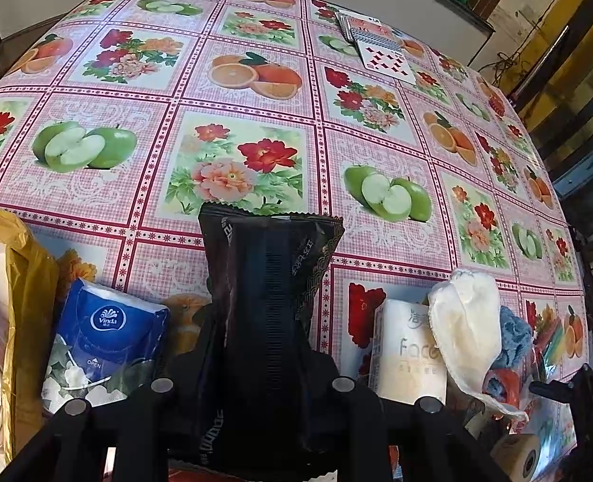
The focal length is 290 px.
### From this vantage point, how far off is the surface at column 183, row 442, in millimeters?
approximately 59 mm

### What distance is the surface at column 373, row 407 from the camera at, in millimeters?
approximately 69 mm

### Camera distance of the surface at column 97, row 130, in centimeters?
approximately 17.2 cm

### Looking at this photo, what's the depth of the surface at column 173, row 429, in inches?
approximately 2.4 in

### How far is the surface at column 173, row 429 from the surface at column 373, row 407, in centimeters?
approximately 5.4 cm

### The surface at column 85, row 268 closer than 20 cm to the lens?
yes

